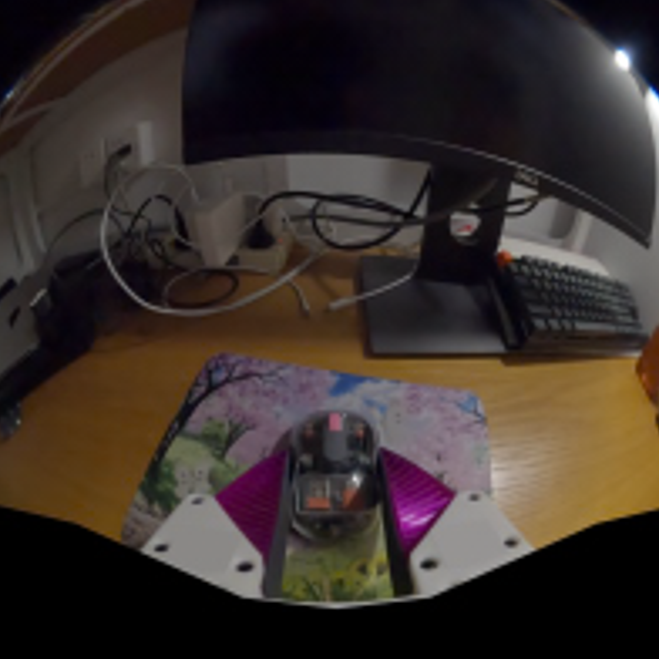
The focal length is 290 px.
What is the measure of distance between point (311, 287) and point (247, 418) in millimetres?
195

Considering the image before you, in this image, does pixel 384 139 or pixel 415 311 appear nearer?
pixel 384 139

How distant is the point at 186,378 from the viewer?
25.4 cm

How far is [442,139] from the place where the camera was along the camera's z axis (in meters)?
0.171

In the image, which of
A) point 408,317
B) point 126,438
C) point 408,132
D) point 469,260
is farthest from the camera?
point 469,260

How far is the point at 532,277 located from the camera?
0.288 metres

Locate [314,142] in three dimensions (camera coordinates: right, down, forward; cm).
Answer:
(-1.1, -13.3, 17.8)

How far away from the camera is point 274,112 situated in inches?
6.40

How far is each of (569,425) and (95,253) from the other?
80.6cm

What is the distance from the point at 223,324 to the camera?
313 millimetres

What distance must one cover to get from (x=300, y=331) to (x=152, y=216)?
397mm

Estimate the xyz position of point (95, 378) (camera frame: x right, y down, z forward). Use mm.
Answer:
(-261, 50, 245)

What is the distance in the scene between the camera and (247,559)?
0.208 ft

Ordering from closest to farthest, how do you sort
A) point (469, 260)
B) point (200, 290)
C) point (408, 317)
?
point (408, 317)
point (469, 260)
point (200, 290)

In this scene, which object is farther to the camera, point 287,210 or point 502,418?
point 287,210

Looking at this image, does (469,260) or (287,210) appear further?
(287,210)

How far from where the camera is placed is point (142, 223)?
43.9 centimetres

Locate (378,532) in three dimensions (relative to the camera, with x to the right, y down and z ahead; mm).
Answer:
(31, 132, 156)

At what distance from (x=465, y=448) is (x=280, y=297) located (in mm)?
260

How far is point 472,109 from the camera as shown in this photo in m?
0.152

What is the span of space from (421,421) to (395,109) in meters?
0.241

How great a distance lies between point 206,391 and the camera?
24.1 cm

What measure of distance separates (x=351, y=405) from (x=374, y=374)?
0.138ft
